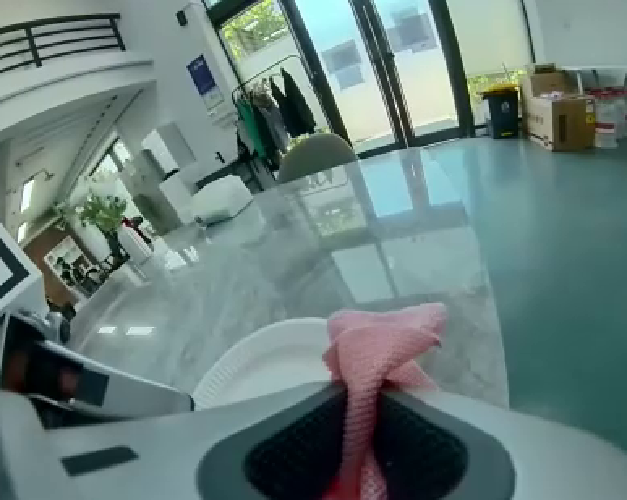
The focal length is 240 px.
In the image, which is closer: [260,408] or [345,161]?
[260,408]

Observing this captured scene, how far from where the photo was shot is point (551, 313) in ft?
2.27

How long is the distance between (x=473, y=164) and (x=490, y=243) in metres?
1.29

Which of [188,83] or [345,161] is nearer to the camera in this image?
[345,161]

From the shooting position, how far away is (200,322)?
0.25 metres

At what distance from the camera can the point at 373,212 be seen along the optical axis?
28.5 cm

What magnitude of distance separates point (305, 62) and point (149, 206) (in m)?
2.88

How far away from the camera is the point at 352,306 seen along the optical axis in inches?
6.91

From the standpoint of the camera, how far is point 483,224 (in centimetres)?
130.5

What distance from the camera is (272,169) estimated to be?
3.06 m

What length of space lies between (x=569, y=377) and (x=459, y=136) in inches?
121.76

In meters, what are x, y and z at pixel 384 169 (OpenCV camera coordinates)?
(0.122, -0.145, 0.406)

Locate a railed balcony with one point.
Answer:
(5,57)

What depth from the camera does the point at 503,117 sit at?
2.10 metres

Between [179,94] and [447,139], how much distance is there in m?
3.69

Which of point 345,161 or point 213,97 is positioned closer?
point 345,161

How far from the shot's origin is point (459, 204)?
0.722ft

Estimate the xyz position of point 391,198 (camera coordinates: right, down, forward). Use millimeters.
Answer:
(98, -68, 297)
